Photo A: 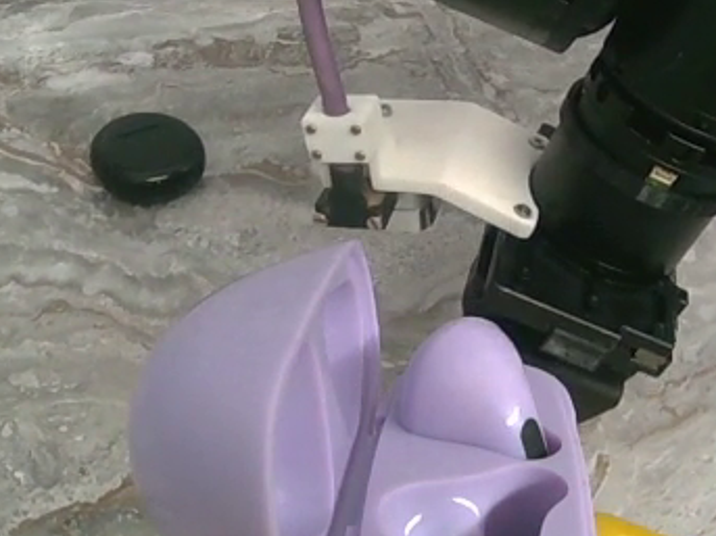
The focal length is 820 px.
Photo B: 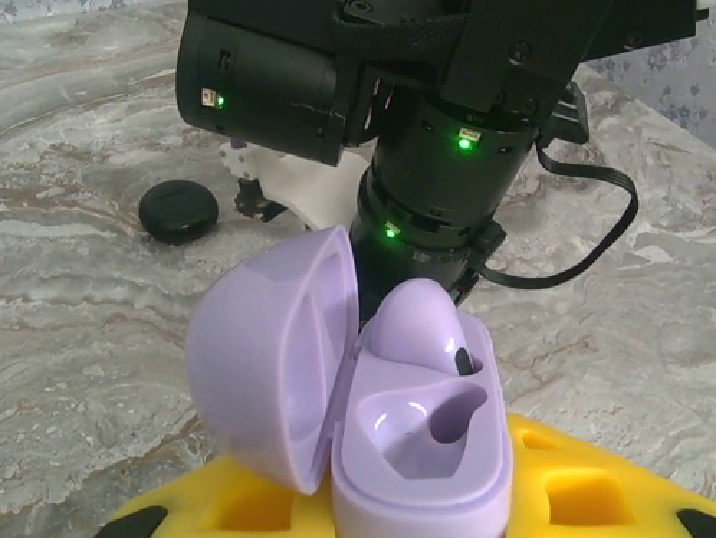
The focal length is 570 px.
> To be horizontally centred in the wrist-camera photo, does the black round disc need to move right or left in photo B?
right
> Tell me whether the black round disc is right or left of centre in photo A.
left
